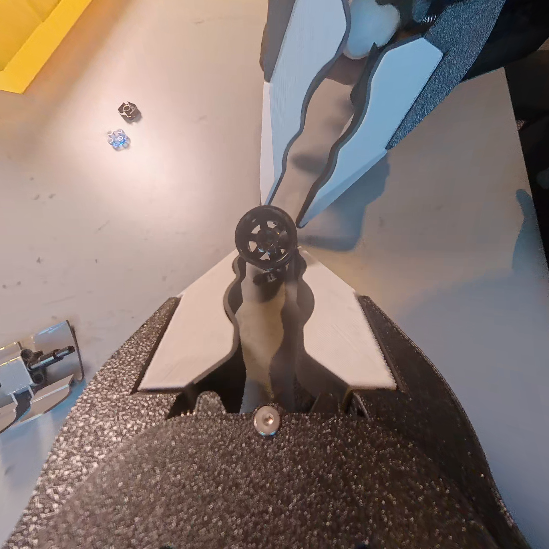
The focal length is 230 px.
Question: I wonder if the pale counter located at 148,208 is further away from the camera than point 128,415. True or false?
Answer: True

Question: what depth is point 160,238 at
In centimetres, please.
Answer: 16.9 cm

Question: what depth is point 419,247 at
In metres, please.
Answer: 0.158 m

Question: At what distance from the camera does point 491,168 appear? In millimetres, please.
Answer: 172 mm

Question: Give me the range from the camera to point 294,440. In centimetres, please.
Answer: 4.9 cm

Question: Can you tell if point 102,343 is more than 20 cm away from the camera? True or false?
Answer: False

